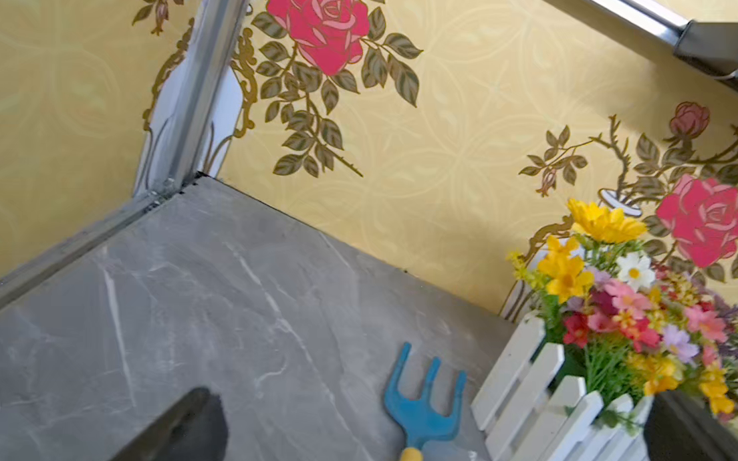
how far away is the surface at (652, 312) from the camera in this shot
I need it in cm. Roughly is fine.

It's 32 cm away.

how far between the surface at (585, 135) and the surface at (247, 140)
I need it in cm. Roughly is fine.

Approximately 44 cm.

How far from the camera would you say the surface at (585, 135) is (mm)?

The surface at (585, 135) sits about 529 mm away.

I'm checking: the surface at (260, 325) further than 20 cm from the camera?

Yes

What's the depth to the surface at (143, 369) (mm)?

Estimated at 363 mm.

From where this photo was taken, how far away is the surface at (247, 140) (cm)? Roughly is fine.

Around 60 cm.

